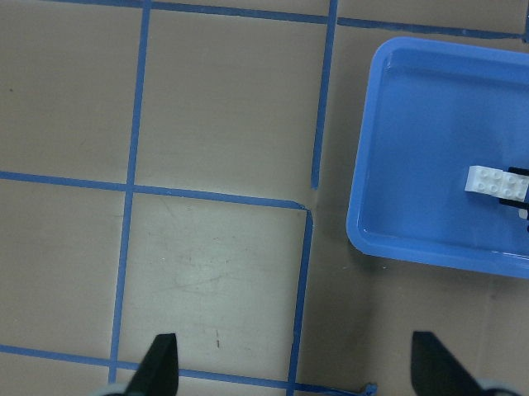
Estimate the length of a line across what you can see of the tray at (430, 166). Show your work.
Real size ~ 26.6 cm
Edge pixels: (435, 265), (466, 45)
Size in pixels = sqrt((466 - 435)**2 + (265 - 45)**2) = 222 px
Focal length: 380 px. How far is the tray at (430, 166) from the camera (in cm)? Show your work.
Distance = focal length * real size / size in pixels = 380 * 26.6 / 222 = 45.5 cm
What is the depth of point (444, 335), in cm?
49.7
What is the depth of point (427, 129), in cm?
48.8
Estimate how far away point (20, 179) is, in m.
0.52
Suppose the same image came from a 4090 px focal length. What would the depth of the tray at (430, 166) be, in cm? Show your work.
Distance = focal length * real size / size in pixels = 4090 * 26.6 / 222 = 490.1 cm
